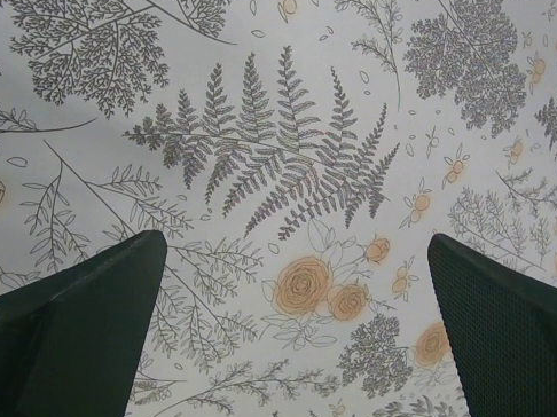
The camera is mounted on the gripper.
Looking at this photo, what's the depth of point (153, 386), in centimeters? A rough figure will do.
That's 25 cm.
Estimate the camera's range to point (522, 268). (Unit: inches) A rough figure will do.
The depth is 15 in.
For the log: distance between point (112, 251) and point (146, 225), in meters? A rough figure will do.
Approximately 0.10 m.
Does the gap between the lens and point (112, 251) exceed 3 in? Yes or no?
yes
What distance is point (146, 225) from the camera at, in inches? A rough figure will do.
9 in.
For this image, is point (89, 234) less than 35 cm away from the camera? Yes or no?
yes
